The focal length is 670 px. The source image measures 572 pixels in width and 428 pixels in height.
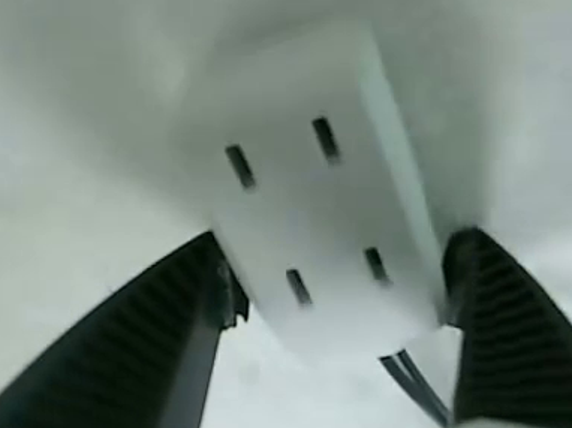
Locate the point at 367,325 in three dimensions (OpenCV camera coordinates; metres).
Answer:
(0.014, 0.019, 0.117)

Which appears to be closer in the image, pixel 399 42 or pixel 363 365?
pixel 399 42

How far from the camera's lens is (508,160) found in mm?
104

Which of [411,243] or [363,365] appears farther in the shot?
[363,365]

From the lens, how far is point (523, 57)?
0.309ft

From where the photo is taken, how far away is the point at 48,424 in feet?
0.28

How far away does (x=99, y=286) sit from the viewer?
0.436ft

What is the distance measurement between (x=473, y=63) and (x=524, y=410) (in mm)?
47

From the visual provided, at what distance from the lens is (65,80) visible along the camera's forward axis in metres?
0.11

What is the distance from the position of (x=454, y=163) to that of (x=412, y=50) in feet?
0.07

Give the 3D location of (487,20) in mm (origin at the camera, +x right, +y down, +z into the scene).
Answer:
(28, -27, 92)

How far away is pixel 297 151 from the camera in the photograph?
0.10 metres

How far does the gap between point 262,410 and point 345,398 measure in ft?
0.06

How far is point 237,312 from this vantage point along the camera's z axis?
0.12 metres

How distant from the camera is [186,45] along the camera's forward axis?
10.2 centimetres

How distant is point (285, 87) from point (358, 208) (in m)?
0.02

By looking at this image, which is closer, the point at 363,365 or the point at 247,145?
the point at 247,145

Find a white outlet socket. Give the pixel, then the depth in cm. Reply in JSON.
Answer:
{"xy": [310, 160], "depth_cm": 10.0}
